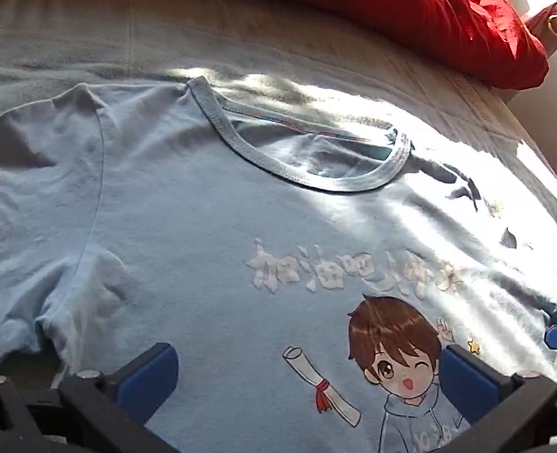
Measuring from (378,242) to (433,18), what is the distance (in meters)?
0.495

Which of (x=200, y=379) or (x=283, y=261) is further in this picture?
(x=283, y=261)

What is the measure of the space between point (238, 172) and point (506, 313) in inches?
8.96

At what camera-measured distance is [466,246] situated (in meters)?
0.332

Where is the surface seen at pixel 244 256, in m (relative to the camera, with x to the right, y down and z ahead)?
(-0.018, 0.016, 0.231)

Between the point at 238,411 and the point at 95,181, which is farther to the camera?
the point at 95,181

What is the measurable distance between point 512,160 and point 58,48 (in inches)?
23.60

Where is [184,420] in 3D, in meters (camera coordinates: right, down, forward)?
(-0.039, 0.078, 0.159)

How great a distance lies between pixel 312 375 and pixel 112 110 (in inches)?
7.72

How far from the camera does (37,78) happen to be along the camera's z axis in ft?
0.833

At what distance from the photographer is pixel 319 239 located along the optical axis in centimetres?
26.5

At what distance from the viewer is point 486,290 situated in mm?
304

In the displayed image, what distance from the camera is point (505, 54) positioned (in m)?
0.721

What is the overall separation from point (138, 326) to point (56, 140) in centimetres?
12.6

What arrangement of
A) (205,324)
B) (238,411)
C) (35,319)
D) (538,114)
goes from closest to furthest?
(35,319) < (238,411) < (205,324) < (538,114)

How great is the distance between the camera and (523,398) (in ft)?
0.260

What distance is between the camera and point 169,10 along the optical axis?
387 mm

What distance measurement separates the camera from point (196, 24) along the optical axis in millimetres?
391

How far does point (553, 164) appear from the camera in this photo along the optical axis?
1513 mm

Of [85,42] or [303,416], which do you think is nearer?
[303,416]

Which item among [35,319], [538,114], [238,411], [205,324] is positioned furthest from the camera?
[538,114]

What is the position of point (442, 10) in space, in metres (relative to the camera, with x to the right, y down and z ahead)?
(0.262, -0.360, 0.608)

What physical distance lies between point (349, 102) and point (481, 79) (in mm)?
511
